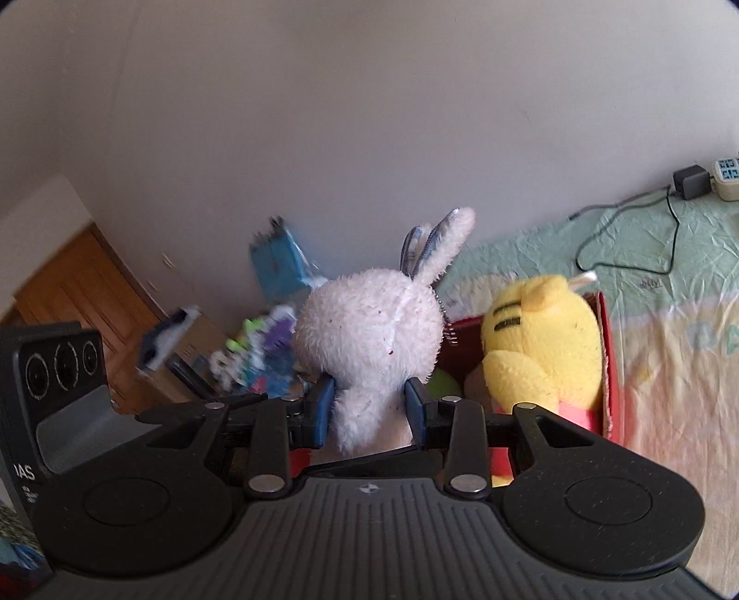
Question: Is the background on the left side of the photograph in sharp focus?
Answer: No, the background on the left side appears blurred.

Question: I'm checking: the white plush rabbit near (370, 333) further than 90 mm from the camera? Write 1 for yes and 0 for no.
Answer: 1

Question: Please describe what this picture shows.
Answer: A black robotic gripper holds a fluffy white plush toy with long ears in front of a red box containing a yellow plush toy, with a pale wall, a patterned fabric surface and a wooden door in the background.

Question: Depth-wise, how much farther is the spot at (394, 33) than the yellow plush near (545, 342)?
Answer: 317 mm

